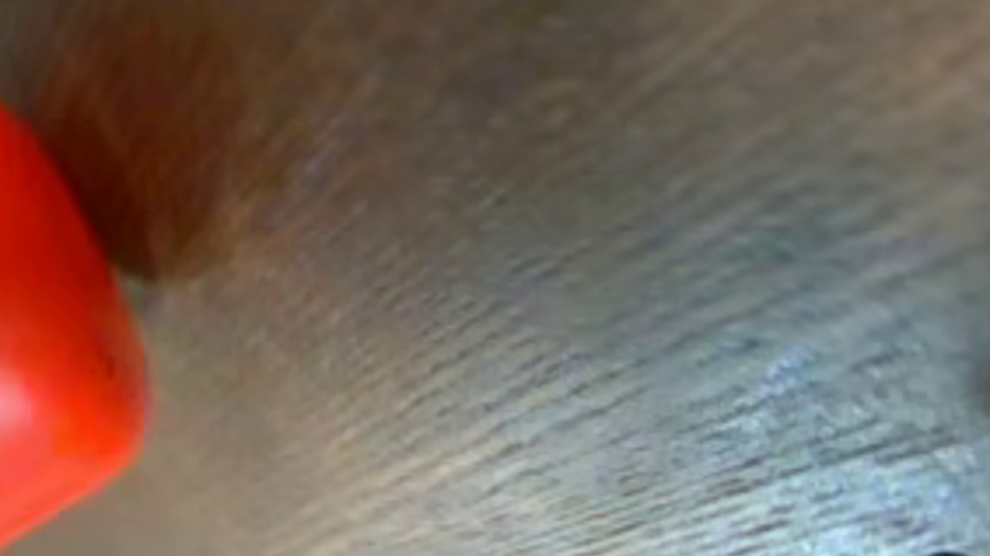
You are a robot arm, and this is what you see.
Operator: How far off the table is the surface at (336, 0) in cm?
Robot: 0.0 centimeters
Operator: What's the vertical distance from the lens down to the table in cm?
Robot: 8.2 centimeters
